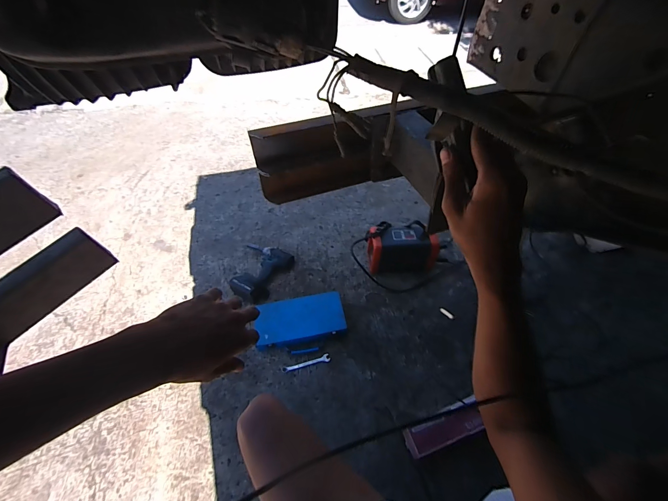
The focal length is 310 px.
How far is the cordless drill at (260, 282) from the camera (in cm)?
117.5
